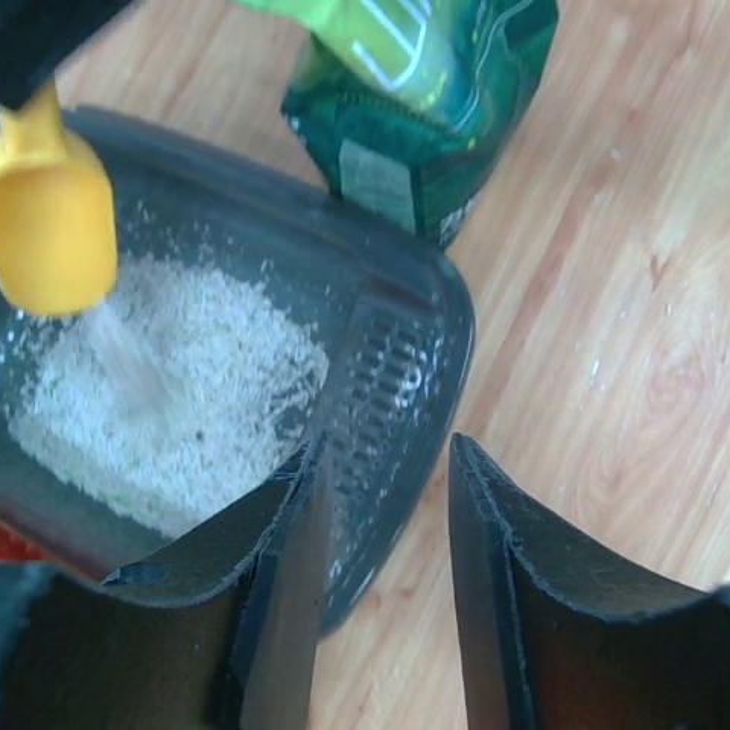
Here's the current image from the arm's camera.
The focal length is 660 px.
Input: How far left/right must the TCP travel to sit in line with the green bag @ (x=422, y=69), in meters?
Output: right by 0.013 meters
Input: left or right for the yellow scoop
Options: left | right
Output: left
Input: Approach-axis distance from fingertips to the green bag, please.
Options: 0.440 meters | 0.203 meters
Output: 0.203 meters
